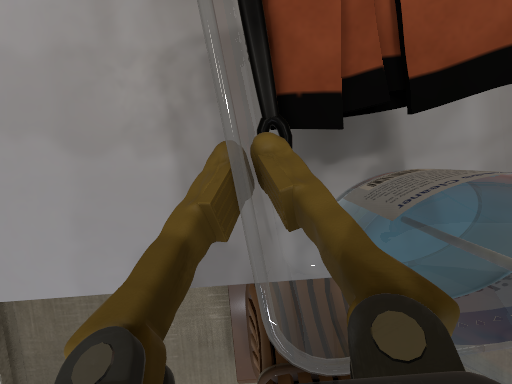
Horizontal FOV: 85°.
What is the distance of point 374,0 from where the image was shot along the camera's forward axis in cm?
15.9

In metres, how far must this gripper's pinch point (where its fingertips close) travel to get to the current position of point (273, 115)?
0.04

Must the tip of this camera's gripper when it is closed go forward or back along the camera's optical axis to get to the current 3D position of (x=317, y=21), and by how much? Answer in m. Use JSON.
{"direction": "forward", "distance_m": 0.021}

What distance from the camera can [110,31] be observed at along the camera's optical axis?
0.833 ft

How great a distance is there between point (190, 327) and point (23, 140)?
999 mm

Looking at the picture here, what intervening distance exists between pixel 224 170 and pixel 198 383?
1.27m

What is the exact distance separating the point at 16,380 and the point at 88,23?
147.3 centimetres

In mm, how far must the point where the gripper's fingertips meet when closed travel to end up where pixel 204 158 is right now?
139

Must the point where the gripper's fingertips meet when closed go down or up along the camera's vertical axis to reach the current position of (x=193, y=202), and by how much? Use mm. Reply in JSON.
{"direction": "down", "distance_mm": 19}

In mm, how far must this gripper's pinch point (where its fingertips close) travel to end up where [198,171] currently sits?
141

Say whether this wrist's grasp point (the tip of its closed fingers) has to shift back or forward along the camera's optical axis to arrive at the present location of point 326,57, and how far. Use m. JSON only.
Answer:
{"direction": "forward", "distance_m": 0.020}

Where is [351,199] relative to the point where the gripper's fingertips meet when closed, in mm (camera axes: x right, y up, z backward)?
(55, -19, -21)

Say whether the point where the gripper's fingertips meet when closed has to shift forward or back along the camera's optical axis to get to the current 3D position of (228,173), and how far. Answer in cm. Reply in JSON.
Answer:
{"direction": "back", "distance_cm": 2.2}

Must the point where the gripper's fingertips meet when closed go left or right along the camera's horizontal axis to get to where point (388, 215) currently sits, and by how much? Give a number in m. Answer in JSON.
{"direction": "right", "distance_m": 0.054}

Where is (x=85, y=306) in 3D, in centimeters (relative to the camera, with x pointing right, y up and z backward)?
(-66.5, -44.7, -108.1)

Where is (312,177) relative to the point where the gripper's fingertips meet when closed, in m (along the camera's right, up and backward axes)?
(0.022, -0.010, 0.035)

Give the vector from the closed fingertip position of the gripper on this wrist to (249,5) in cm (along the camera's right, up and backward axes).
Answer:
(-0.2, 8.7, -1.6)

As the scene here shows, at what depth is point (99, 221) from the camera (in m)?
0.27

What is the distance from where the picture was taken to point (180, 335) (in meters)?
1.08

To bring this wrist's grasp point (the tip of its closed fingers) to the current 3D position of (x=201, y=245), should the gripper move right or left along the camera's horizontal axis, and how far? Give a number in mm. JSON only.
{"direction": "left", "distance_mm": 18}
